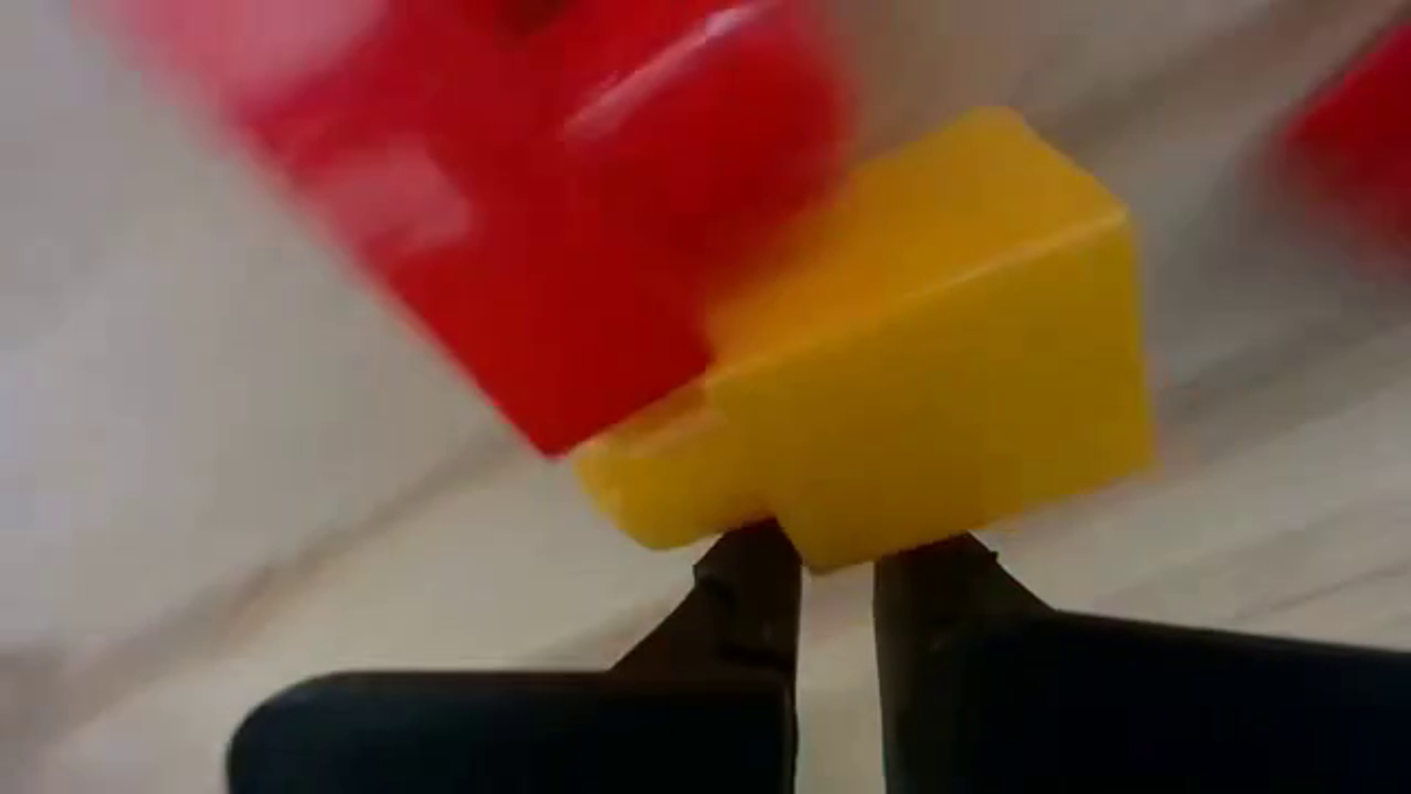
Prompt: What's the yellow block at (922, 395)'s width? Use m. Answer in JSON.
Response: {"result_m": 0.038}

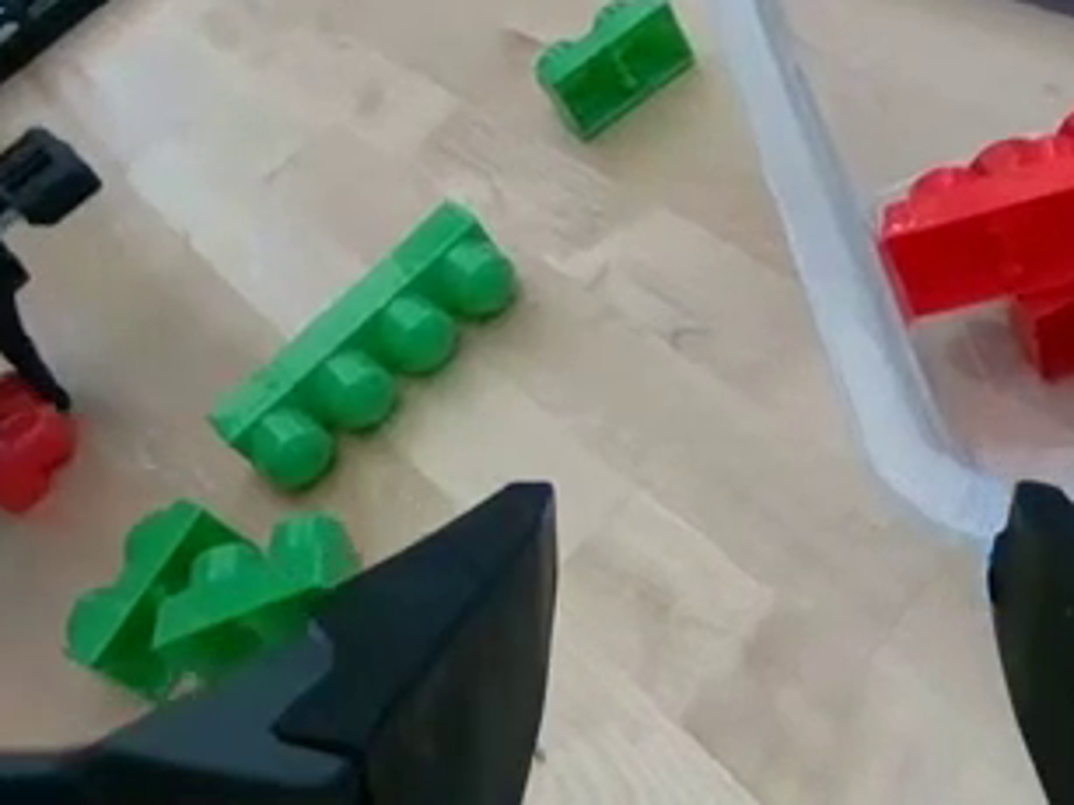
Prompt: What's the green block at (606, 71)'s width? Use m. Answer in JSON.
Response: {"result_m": 0.038}

